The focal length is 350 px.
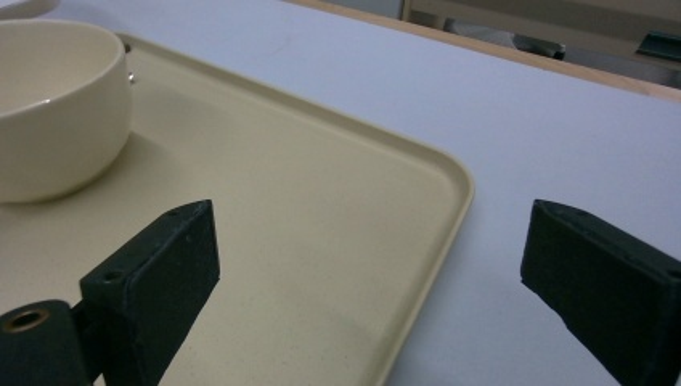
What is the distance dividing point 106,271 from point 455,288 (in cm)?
14.9

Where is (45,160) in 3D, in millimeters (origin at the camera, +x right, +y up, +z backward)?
(-138, 15, -163)

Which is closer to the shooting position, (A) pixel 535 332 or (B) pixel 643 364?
(B) pixel 643 364

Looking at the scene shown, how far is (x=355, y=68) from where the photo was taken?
333mm

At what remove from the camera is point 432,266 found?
16.6 centimetres

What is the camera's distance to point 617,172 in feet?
0.779

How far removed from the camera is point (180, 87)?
0.289 meters

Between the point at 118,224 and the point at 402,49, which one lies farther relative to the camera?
the point at 402,49

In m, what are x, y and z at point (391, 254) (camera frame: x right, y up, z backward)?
(0.026, -0.032, -0.179)

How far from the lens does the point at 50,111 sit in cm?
15.0

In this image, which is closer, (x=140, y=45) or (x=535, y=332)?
(x=535, y=332)

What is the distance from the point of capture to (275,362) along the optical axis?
140 millimetres

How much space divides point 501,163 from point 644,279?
18.8 centimetres

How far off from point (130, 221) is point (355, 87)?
20.4 centimetres

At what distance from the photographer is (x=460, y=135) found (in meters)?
0.261

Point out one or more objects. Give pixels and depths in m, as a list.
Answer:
- cream bowl (48,103): 0.147 m

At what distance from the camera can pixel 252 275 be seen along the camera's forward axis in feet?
0.549

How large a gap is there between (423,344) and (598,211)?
146 mm
